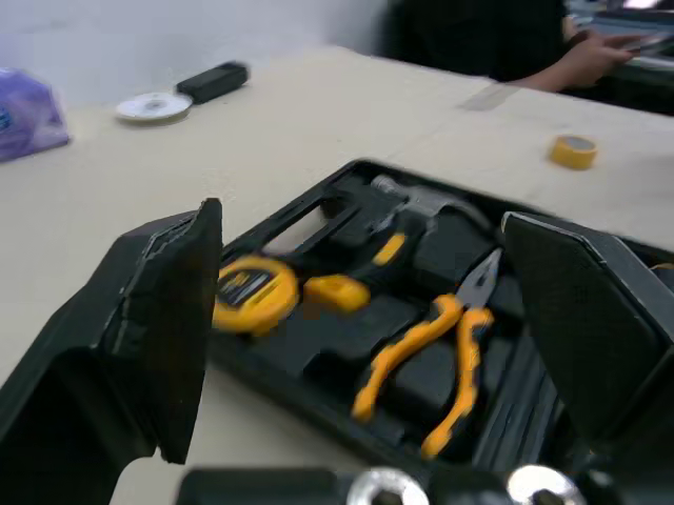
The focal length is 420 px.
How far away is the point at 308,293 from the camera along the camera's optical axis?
9.70 inches

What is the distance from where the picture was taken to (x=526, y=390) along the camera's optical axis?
202mm

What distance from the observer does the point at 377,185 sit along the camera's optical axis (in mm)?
350

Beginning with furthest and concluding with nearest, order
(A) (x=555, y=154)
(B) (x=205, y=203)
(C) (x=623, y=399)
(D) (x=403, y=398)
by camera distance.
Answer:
(A) (x=555, y=154) > (D) (x=403, y=398) > (B) (x=205, y=203) > (C) (x=623, y=399)

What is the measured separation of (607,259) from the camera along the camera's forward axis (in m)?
0.07

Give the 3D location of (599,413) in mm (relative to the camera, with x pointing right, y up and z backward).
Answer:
(43, -27, -67)

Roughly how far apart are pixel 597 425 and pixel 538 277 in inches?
1.11

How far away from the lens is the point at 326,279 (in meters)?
0.25

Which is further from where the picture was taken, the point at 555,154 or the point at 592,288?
the point at 555,154

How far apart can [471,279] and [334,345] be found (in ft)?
0.32

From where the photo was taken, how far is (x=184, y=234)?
0.245 ft

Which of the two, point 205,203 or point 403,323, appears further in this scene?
point 403,323

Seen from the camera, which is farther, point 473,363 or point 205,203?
point 473,363

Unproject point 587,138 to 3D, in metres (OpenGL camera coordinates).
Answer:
(0.339, 0.155, -0.556)

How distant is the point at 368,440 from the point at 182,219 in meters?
0.15

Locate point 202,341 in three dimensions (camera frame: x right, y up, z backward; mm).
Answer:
(-26, -17, -80)

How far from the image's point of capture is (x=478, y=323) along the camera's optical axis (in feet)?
0.77

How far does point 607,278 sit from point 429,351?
162mm

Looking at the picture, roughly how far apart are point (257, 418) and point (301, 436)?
0.02m

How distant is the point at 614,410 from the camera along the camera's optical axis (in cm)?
6.4

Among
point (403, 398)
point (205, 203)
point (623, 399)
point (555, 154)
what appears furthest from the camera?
point (555, 154)

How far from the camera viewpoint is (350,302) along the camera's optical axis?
0.24 meters

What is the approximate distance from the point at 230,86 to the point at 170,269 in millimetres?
672
